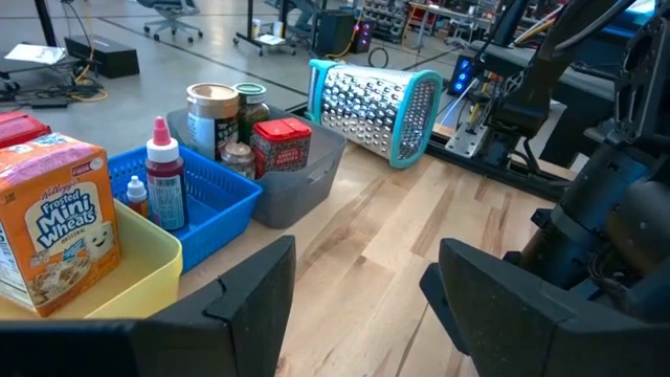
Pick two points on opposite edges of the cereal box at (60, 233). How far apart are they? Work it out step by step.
Actual span ~ 13.3 cm
Opposite edges: (60, 134), (60, 306)
Apparent span = 306 - 134 = 172 px
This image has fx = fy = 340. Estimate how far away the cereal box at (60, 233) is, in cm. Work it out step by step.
Depth = focal length * actual span / apparent span = 340 * 13.3 / 172 = 26.3 cm
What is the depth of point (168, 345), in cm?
4.1
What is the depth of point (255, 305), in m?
0.07
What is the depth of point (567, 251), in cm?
21.3
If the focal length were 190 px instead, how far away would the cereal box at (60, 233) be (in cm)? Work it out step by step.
Depth = focal length * actual span / apparent span = 190 * 13.3 / 172 = 14.7 cm
